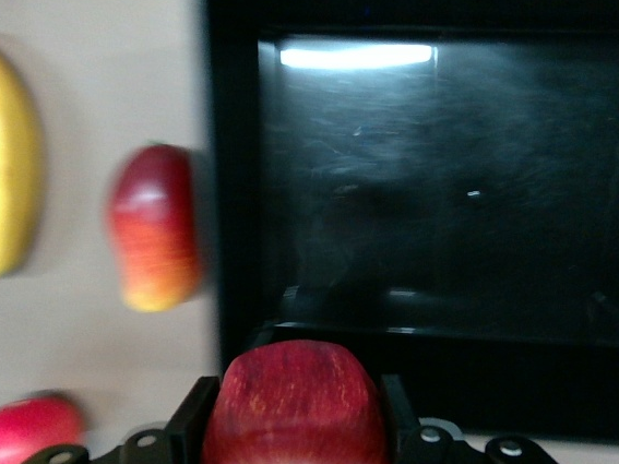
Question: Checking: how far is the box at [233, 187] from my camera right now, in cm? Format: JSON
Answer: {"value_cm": 24.8}

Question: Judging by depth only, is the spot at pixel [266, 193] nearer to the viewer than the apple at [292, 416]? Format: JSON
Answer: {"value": false}

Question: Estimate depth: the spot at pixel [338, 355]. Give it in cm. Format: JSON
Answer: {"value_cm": 14.9}

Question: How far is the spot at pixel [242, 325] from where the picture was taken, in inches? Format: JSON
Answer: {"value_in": 11.1}

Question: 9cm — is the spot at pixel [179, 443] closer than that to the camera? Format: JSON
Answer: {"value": false}

